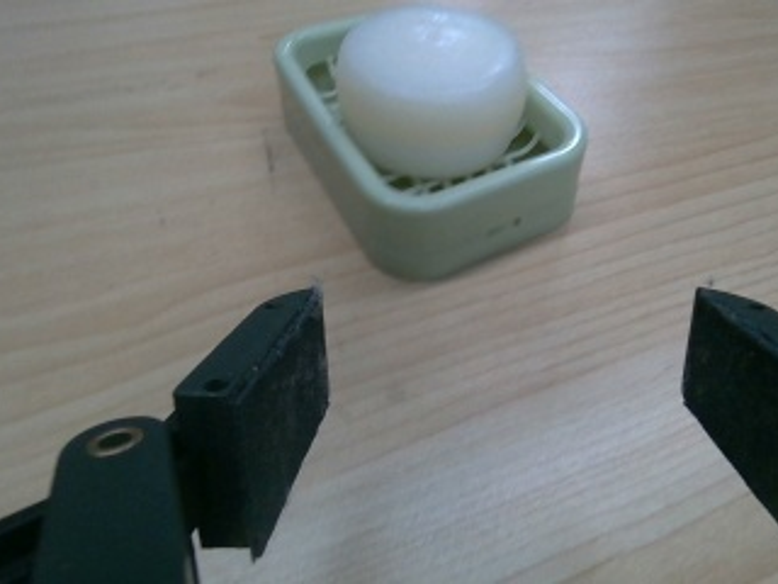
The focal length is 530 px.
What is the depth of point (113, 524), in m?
0.05
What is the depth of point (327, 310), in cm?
17.5
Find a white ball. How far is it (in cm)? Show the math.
Location: (429, 69)
Opposite edges: (339, 92), (526, 92)
Span in the image = 526 − 339 = 187 px
True span ≈ 6.3 cm
Distance = focal length × true span ÷ span in the image = 530 × 6.3 ÷ 187 = 17.9 cm
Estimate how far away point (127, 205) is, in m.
0.20
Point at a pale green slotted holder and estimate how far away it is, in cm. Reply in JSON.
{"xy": [429, 225], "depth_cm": 16.4}
